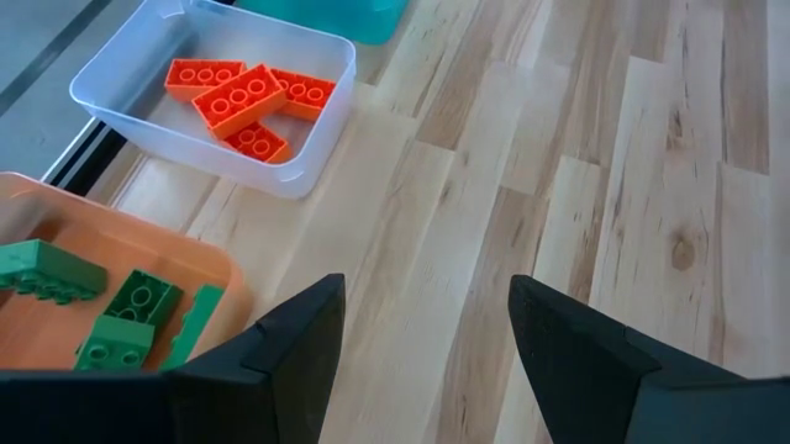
fingertips to the left of the red-orange block located at (309, 90)? (Y/N) -> N
Does a forward translation of 10 centimetres carry the gripper's fingertips past the point level with the orange block located at (248, 98)? (Y/N) -> N
Is the orange block located at (248, 98) over to the left of my hand? (Y/N) -> Y
